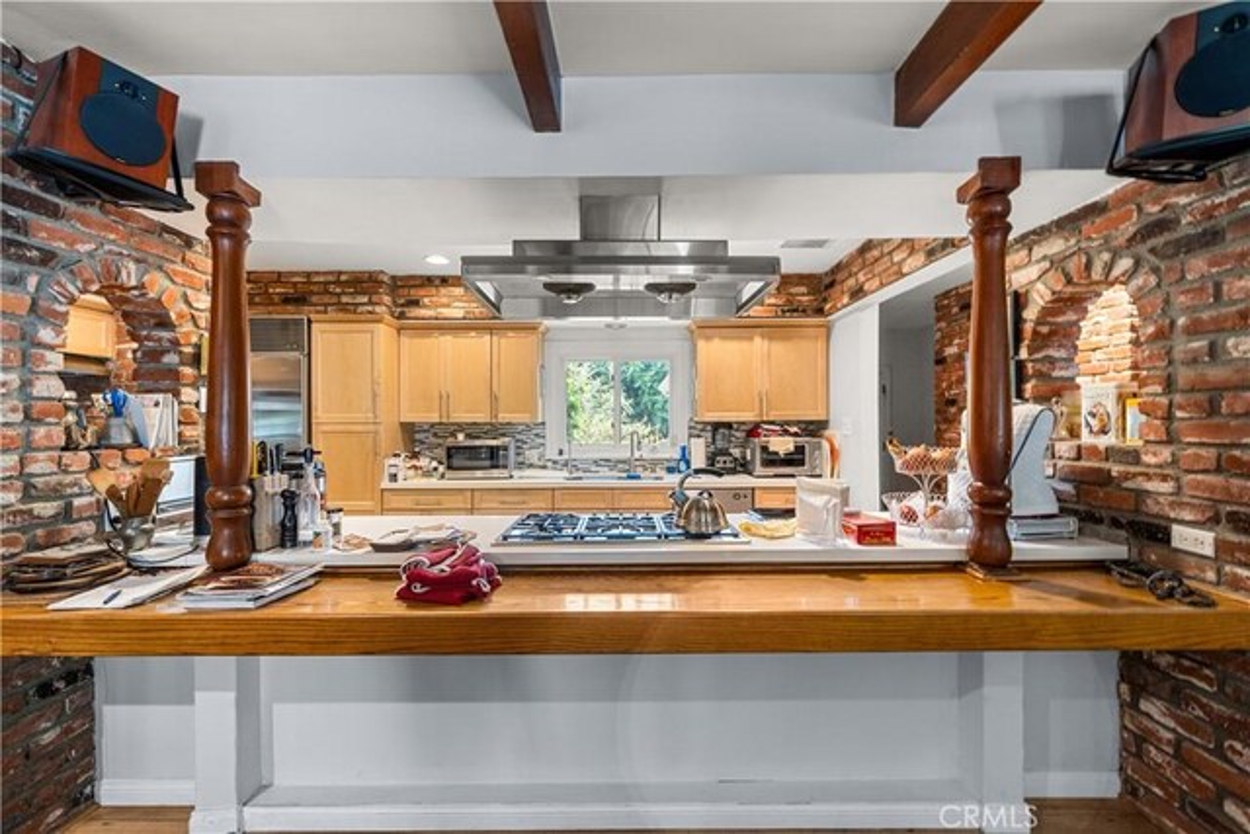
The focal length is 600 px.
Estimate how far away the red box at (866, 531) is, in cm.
213.7
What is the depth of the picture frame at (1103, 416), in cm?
234.8
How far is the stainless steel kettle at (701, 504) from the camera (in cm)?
226.6
